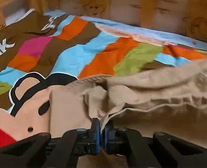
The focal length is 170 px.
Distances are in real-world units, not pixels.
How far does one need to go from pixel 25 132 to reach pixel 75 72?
207 mm

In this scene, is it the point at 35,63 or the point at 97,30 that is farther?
the point at 97,30

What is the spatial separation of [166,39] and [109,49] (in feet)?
0.732

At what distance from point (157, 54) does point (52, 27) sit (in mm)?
412

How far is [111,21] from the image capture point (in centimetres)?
68.7

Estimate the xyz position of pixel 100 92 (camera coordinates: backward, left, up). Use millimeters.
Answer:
(-382, 7, -18)

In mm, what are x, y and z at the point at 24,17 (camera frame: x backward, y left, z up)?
(-649, 335, 284)

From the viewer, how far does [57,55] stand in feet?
1.589

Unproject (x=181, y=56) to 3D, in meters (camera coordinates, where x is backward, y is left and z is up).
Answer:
(-0.487, -0.237, 0.081)

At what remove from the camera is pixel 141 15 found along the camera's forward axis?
629 mm

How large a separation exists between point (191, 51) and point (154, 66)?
144 mm

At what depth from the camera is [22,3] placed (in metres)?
0.662

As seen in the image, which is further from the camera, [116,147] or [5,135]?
[5,135]

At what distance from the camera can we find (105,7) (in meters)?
0.671

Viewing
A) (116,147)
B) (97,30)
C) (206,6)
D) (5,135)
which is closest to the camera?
(116,147)

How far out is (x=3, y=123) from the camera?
364 mm

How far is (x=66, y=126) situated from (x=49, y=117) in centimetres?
5.7

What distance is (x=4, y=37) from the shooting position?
1.758 feet

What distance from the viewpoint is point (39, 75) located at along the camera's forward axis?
47.7 cm

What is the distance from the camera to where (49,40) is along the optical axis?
0.515 meters

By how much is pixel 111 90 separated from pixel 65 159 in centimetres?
28.7

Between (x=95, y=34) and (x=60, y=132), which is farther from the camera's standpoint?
(x=95, y=34)

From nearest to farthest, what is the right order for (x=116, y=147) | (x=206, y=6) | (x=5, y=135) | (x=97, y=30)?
(x=116, y=147) < (x=5, y=135) < (x=206, y=6) < (x=97, y=30)
